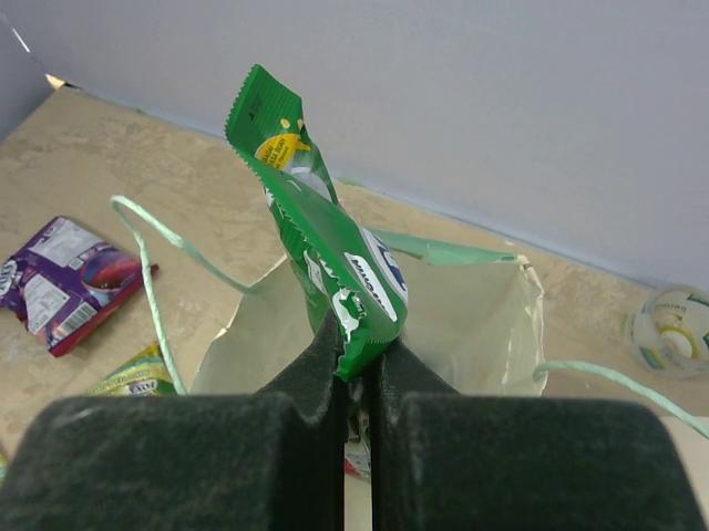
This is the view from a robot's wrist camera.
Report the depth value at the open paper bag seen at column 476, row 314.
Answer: Approx. 0.319 m
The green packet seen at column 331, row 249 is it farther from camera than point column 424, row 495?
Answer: Yep
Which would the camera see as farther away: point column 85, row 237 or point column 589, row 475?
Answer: Point column 85, row 237
